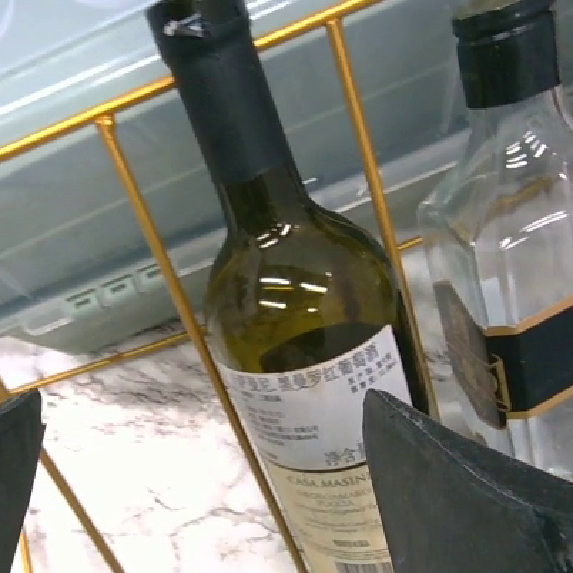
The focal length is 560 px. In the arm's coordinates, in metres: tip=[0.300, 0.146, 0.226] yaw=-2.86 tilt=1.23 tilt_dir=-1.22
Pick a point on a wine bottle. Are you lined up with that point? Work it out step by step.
Wine bottle: pixel (305, 310)
Where the gripper would land if it went straight down: (249, 447)
Offset right in the image: about 0.028 m
Offset up in the image: about 0.036 m
Image right, in the arm's axes = (cos(yaw), sin(yaw)) = (cos(-2.86), sin(-2.86)) = (-0.961, -0.278)
Image up, in the arm's axes = (-sin(yaw), cos(yaw)) = (0.278, -0.961)
Move = offset right * image right + offset up * image up = 0.028 * (-0.961, -0.278) + 0.036 * (0.278, -0.961) = (-0.017, -0.042) m
Goal = tip + move = (0.300, 0.146) + (-0.017, -0.042) = (0.283, 0.104) m
Length of the move = sqrt((-0.017)^2 + (-0.042)^2) = 0.045 m
Lined up (within 0.02 m)? 0.045 >= 0.02, so no
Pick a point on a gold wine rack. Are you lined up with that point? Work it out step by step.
Gold wine rack: pixel (101, 114)
Where the gripper would land if it went straight down: (249, 447)
Offset right in the image: about -0.034 m
Offset up in the image: about 0.102 m
Image right, in the arm's axes = (cos(yaw), sin(yaw)) = (cos(-2.86), sin(-2.86)) = (-0.961, -0.278)
Image up, in the arm's axes = (-sin(yaw), cos(yaw)) = (0.278, -0.961)
Move = offset right * image right + offset up * image up = -0.034 * (-0.961, -0.278) + 0.102 * (0.278, -0.961) = (0.061, -0.089) m
Goal = tip + move = (0.300, 0.146) + (0.061, -0.089) = (0.361, 0.057) m
Length of the move = sqrt(0.061^2 + (-0.089)^2) = 0.108 m
Lined up (within 0.02 m)? 0.108 >= 0.02, so no
